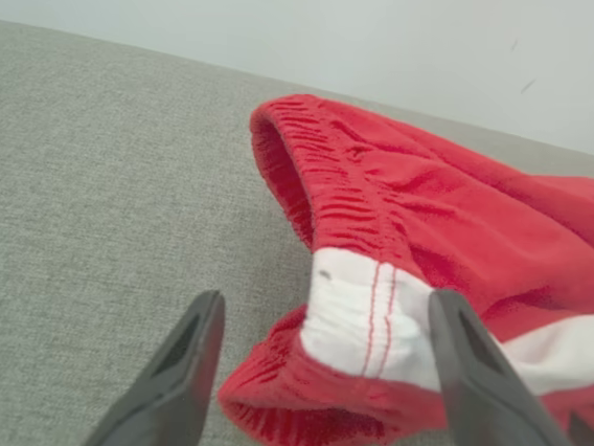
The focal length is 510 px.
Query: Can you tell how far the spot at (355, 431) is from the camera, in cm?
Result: ~13 cm
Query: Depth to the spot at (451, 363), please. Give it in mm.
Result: ~86 mm
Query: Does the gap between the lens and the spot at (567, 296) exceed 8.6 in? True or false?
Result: False
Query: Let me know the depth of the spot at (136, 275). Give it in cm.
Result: ~18 cm
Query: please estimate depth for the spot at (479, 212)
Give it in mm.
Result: ~156 mm
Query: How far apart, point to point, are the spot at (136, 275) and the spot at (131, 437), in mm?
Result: ~119 mm
